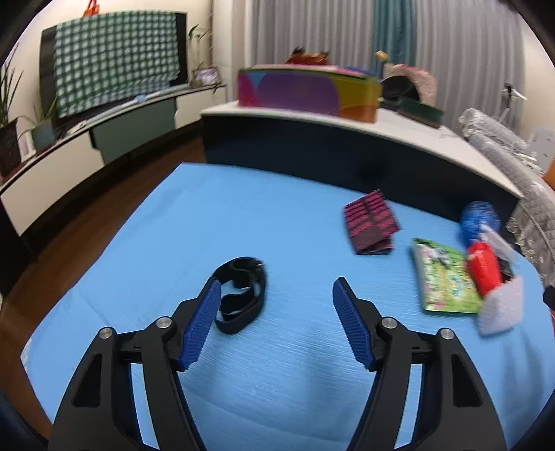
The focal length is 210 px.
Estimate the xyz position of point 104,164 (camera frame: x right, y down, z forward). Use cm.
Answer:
(-88.9, -31.8, 79.6)

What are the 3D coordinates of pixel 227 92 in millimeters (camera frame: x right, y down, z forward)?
(-419, -1114, 1487)

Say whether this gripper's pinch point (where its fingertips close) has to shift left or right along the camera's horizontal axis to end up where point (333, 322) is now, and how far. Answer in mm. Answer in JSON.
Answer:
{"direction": "right", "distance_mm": 45}

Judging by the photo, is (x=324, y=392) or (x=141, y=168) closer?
(x=324, y=392)

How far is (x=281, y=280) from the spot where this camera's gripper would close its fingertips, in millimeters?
62

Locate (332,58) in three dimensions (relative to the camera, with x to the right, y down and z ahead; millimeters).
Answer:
(501, -1547, 1478)

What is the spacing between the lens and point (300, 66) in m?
0.275

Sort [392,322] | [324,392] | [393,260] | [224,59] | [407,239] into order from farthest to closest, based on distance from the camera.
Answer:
[224,59]
[407,239]
[393,260]
[324,392]
[392,322]

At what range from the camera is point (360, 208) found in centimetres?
24.4

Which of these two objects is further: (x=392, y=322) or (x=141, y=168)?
(x=141, y=168)

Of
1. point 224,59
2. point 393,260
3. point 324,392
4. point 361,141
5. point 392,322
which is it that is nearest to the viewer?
point 392,322

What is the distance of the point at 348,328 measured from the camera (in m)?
0.087

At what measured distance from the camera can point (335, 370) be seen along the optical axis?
4.98 inches

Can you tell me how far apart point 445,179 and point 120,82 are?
1462 millimetres

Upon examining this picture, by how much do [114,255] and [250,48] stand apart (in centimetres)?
205.7

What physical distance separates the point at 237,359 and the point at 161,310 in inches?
3.17

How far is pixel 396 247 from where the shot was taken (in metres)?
0.221

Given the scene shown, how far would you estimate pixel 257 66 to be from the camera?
29.6 cm

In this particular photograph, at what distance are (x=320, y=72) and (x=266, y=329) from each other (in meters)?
0.330

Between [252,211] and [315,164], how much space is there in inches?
4.77

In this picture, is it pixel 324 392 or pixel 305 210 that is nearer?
pixel 324 392

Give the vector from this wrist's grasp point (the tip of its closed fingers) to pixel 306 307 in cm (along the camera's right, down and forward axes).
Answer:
(2.4, 3.4, 3.9)

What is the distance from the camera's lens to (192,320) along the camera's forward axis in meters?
0.076

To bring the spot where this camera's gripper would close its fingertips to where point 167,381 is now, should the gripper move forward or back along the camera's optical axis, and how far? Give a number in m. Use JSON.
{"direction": "back", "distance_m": 0.087}

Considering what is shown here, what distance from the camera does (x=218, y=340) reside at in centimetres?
14.4

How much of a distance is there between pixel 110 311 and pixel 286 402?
0.176 metres

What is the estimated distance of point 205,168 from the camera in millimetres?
364
